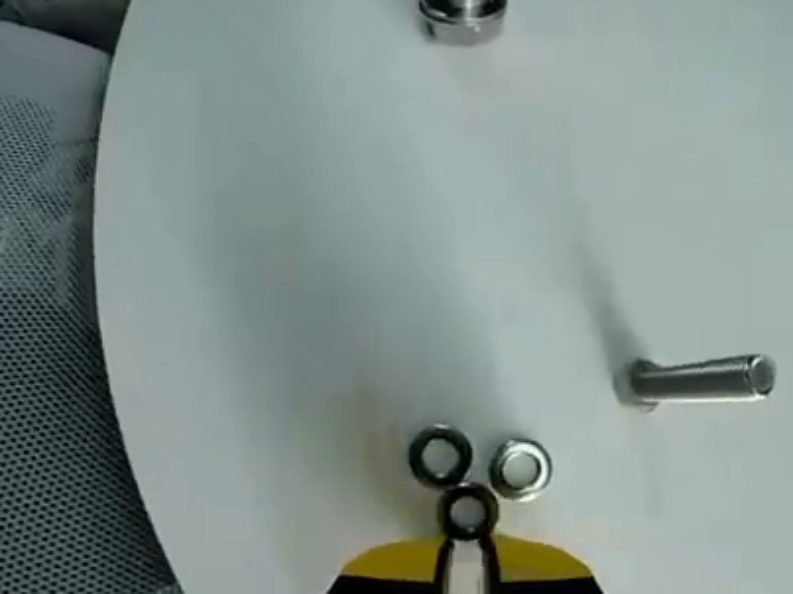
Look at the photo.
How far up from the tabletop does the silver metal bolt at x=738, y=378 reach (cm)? ~6.0 centimetres.
